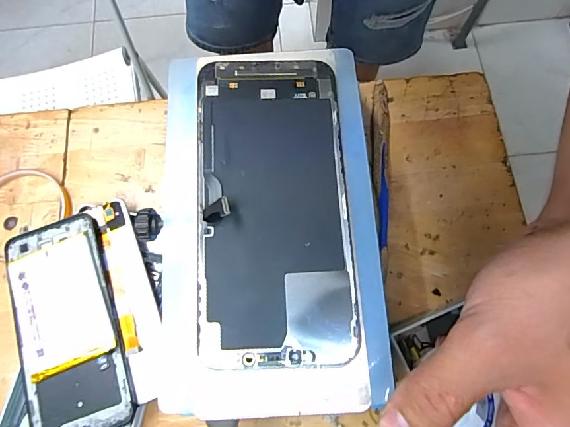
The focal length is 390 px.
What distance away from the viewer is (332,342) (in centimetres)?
18.2

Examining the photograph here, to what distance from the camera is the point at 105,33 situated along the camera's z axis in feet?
3.93

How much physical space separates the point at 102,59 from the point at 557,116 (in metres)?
1.25

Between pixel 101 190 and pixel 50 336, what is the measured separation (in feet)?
0.42

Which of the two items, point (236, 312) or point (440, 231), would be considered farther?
point (440, 231)

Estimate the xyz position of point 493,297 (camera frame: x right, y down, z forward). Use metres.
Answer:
(0.079, 0.032, 0.153)

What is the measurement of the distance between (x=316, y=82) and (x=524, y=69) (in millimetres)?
1349

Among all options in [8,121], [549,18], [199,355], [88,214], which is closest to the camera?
[199,355]

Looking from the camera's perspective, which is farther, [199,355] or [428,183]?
[428,183]

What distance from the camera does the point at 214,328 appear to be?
0.18 m

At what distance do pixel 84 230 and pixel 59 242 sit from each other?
2.2 centimetres

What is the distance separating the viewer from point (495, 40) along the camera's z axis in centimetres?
130.1

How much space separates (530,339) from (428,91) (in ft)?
0.92

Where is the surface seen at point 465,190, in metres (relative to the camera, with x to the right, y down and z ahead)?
(0.156, -0.021, 0.344)

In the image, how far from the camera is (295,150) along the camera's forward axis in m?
0.21

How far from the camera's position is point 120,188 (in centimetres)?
35.0

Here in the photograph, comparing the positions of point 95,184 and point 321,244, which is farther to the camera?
point 95,184

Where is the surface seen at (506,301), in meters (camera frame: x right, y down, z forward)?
(0.082, 0.032, 0.149)

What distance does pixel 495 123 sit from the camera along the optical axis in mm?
360

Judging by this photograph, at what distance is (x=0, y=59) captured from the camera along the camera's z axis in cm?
121.0

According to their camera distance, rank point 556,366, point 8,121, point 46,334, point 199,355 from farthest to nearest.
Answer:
point 8,121 > point 46,334 > point 199,355 > point 556,366

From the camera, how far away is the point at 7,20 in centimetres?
124.5

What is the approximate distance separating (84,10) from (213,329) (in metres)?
1.42
